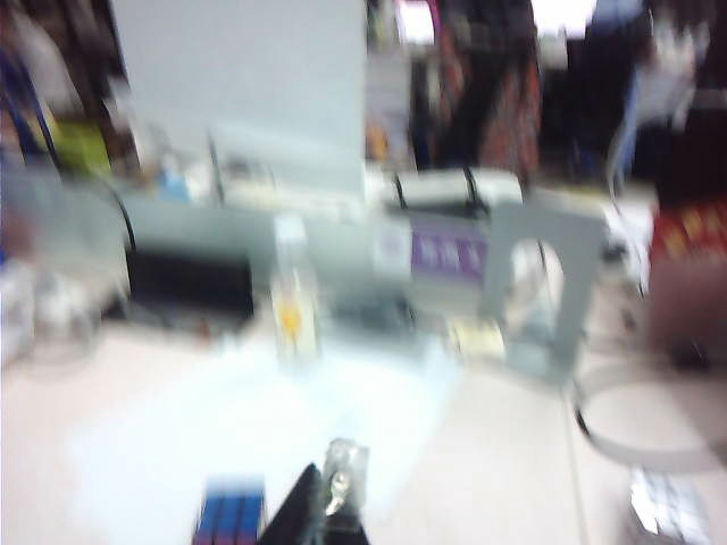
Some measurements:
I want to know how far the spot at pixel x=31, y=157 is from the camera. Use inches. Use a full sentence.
The depth of the spot at pixel x=31, y=157 is 43.5 inches.

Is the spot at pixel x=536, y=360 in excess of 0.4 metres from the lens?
yes

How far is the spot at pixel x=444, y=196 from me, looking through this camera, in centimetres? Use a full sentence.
The camera sees the spot at pixel x=444, y=196 at a depth of 113.0 centimetres.

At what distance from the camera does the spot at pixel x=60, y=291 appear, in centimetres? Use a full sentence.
In this image, the depth of the spot at pixel x=60, y=291 is roughly 82.9 centimetres.

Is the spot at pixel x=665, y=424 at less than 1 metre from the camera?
yes

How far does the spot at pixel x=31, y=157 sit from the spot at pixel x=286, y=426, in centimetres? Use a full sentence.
Measured point to point, the spot at pixel x=286, y=426 and the spot at pixel x=31, y=157 are 88.5 centimetres apart.

